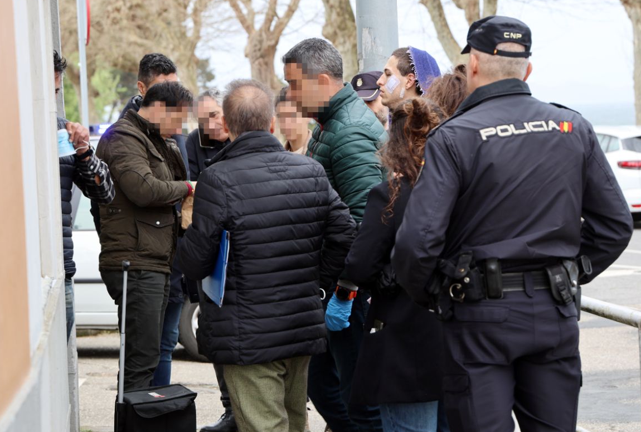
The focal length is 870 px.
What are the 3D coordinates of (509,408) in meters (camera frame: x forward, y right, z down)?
(2.81, 0.61, 0.62)

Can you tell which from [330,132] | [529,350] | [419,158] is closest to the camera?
[529,350]

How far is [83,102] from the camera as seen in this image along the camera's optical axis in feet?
38.2

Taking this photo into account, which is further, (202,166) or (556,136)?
(202,166)

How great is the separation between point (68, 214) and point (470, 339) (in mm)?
2383

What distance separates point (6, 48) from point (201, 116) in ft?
11.8

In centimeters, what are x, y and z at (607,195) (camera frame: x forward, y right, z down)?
(303, 100, -7)

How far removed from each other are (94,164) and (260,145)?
3.49ft

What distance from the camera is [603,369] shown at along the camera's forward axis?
673 cm

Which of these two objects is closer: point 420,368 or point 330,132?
point 420,368

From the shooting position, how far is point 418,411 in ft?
11.2

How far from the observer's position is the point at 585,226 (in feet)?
10.3

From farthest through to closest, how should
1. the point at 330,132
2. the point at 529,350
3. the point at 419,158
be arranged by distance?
the point at 330,132
the point at 419,158
the point at 529,350

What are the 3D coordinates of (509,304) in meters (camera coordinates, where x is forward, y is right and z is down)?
(2.77, 0.60, 0.28)

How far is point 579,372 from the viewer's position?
9.48ft

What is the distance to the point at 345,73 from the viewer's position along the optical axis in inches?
914

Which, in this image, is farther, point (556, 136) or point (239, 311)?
point (239, 311)

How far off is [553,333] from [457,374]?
335 millimetres

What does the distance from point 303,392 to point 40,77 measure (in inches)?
68.2

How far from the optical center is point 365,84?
5056 mm

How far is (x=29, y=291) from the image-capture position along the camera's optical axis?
86.2 inches

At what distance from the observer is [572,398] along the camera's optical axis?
2847mm

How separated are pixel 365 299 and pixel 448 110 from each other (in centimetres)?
102
